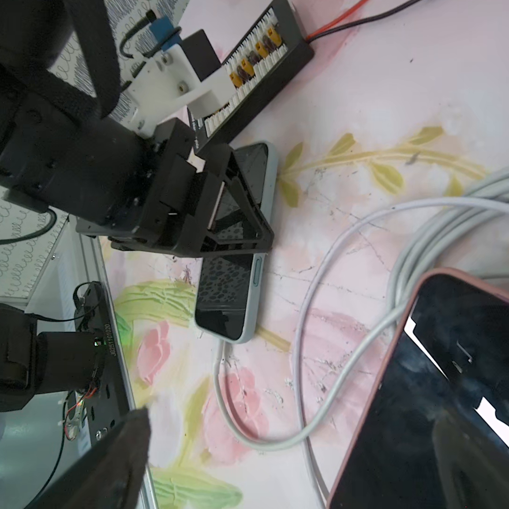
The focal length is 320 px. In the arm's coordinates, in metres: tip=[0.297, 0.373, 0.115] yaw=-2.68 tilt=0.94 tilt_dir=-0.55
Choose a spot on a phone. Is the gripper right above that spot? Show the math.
Phone: pixel (487, 359)
Going straight down, the gripper lands at: (381, 397)
Error right in the image ≈ 0.048 m
Error up in the image ≈ 0.018 m
Image right, in the arm's axes = (cos(yaw), sin(yaw)) = (cos(-2.68), sin(-2.68)) = (-0.895, -0.445)
Image up, in the arm's axes = (-sin(yaw), cos(yaw)) = (0.445, -0.895)
Move = error right × image right + error up × image up = 0.048 × (-0.895, -0.445) + 0.018 × (0.445, -0.895) = (-0.035, -0.037) m
New position = tip + move = (0.297, 0.373) + (-0.035, -0.037) = (0.262, 0.336) m
Distance to move = √((-0.035)² + (-0.037)²) = 0.051 m
Lined up (within 0.02 m)? 0.051 ≥ 0.02, so no
